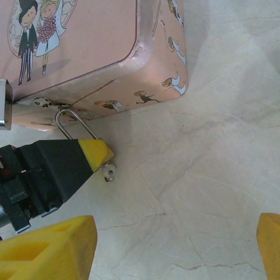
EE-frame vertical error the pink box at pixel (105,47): 0.06m up
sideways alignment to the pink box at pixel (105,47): 0.05m to the left
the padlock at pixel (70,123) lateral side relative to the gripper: left
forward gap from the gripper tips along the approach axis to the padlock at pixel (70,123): 0.22m
